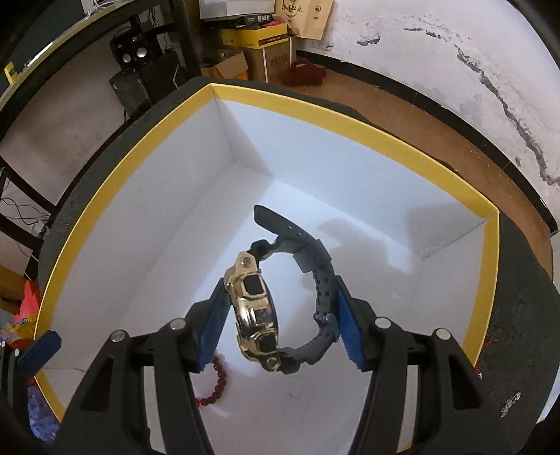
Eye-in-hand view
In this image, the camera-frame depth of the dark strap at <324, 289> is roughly 100 millimetres.
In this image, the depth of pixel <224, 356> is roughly 155 millimetres.
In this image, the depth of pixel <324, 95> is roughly 1008 millimetres.
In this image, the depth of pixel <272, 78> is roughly 1014 millimetres.
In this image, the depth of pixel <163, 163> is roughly 146 millimetres.
